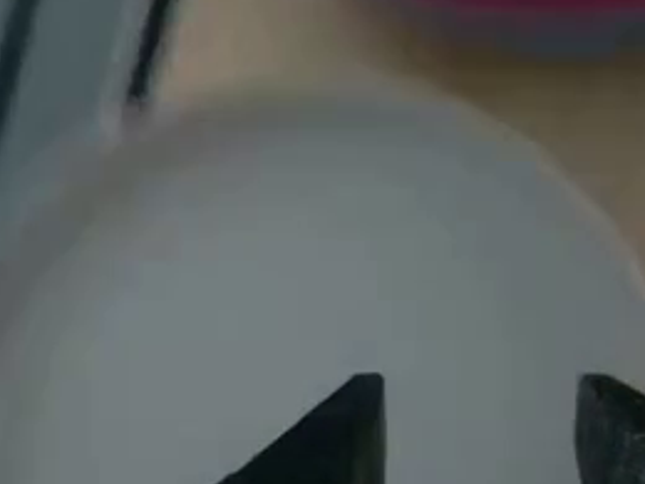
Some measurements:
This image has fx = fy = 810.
Can you see whether the spot at pixel [621, 420] or the spot at pixel [551, 465] is farther from the camera?
The spot at pixel [551, 465]
Which is closer: the spot at pixel [514, 472], the spot at pixel [331, 217]?
The spot at pixel [514, 472]
How far off is the spot at pixel [507, 167] from whoever took this picture (cm)?
19.6 centimeters
How far is it from the spot at pixel [551, 465] over to the spot at pixel [621, 420] (cm)?
10.5 centimeters
Distance of the spot at pixel [576, 373] from the lens (cm)?
18.4 centimeters
